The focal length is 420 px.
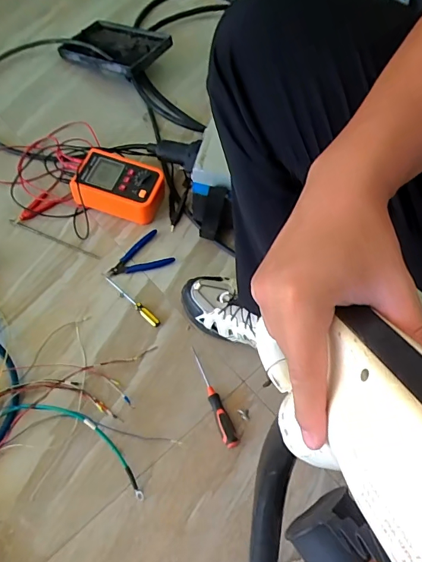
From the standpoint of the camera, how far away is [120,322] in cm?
72.3

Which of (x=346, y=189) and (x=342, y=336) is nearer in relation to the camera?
(x=342, y=336)

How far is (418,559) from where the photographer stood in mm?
156

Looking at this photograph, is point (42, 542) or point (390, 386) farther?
point (42, 542)

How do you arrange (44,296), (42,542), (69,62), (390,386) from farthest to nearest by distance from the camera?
(69,62)
(44,296)
(42,542)
(390,386)

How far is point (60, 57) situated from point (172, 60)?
0.28m

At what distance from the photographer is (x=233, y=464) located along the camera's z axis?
633 mm

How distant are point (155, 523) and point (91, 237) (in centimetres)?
50.2

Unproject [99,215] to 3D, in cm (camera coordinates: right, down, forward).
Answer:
(-22.5, -13.2, 85.2)

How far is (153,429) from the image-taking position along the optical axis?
655 mm

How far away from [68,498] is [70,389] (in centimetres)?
15.7

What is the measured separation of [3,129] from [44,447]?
689 millimetres

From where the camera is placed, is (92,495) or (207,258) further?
(207,258)

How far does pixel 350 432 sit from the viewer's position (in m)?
0.20

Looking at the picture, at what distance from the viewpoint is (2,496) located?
1.984ft

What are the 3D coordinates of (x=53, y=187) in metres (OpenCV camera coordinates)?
(-0.320, -0.190, 0.855)

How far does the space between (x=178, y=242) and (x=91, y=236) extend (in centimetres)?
16.6

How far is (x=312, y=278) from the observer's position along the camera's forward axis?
0.22m

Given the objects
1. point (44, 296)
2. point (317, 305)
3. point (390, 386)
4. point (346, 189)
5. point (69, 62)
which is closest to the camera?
point (390, 386)

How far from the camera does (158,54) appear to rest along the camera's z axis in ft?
3.23

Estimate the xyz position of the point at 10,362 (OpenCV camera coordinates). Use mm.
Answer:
(-318, 129, 667)

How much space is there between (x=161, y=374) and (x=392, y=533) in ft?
1.82

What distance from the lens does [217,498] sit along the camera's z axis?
61.6cm
